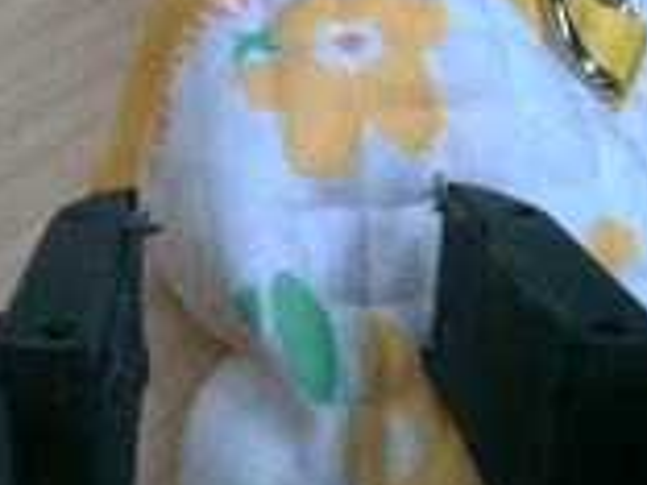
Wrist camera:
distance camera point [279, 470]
3.6 in.
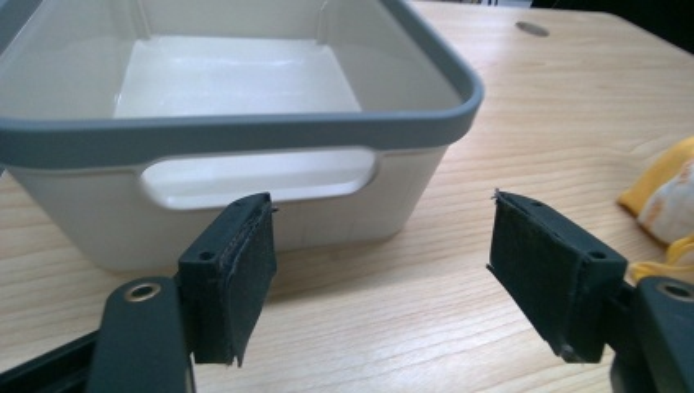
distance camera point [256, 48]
12.9 in.
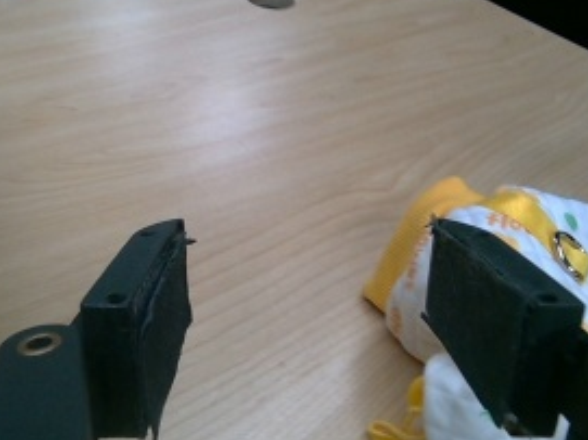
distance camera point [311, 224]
10.4 in.
